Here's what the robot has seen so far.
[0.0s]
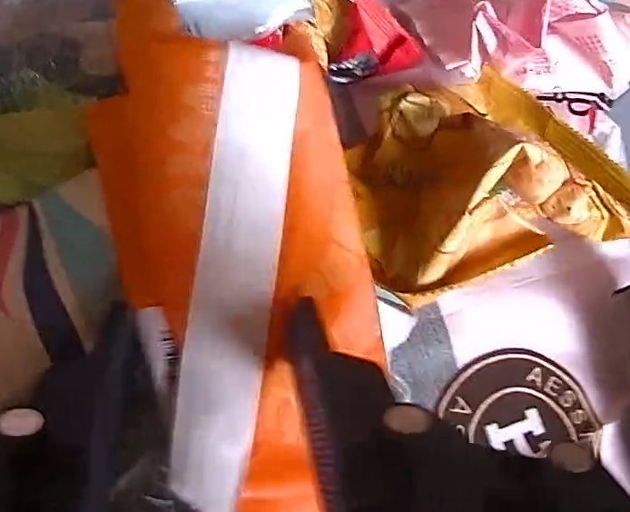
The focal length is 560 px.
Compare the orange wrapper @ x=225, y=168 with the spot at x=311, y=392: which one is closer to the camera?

the spot at x=311, y=392

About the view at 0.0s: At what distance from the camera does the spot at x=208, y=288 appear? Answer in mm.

119 mm

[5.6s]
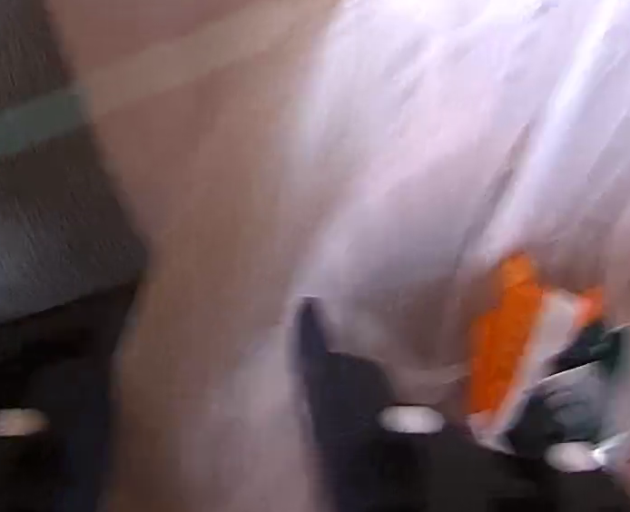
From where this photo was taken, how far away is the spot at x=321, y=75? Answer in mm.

98 mm

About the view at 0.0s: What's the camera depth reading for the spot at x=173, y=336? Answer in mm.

117 mm

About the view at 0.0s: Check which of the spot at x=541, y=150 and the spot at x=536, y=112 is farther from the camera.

the spot at x=536, y=112

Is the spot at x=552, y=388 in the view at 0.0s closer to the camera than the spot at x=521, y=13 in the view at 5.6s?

no

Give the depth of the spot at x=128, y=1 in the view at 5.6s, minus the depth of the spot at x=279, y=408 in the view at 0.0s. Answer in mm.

46 mm

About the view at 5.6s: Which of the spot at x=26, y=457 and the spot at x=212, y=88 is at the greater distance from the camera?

the spot at x=212, y=88

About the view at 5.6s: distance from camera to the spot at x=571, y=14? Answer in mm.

109 mm

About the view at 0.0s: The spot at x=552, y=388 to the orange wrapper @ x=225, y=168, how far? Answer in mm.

169 mm

